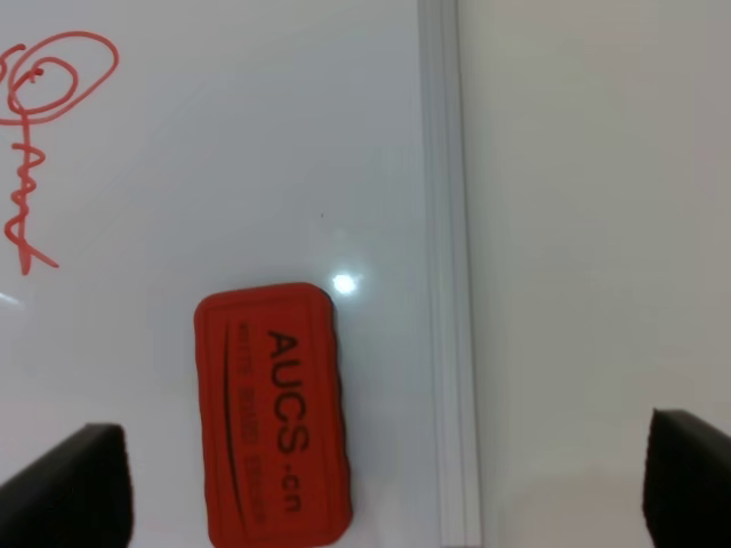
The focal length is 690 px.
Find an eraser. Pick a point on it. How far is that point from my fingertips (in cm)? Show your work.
Where the fingertips would meet: pixel (382, 448), depth ~ 12.0 cm
Eraser: pixel (272, 417), depth ~ 28.0 cm
Ahead = object depth - fingertip depth = 28.0 - 12.0 = 16.0 cm
Right of the fingertips ~ -4.1 cm
Down from the fingertips ~ 2.7 cm
Straight-line distance = sqrt(ahead**2 + right**2 + down**2) = sqrt(16.0**2 + (-4.1)**2 + 2.7**2) = 16.7 cm
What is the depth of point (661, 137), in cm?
31.5
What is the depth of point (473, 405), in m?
0.301
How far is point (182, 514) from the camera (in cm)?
30.3
